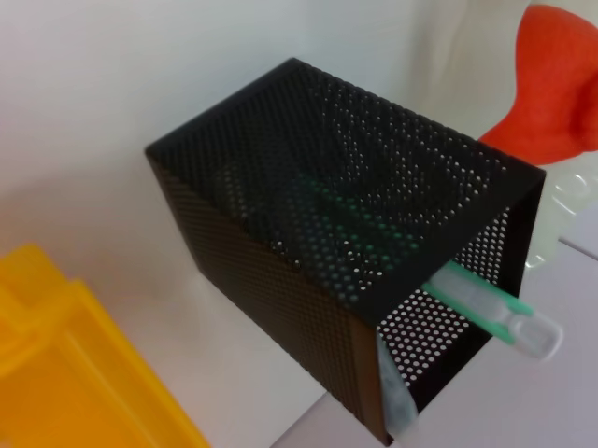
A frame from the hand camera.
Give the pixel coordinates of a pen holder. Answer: (347, 271)
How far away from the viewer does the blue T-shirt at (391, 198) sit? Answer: not found
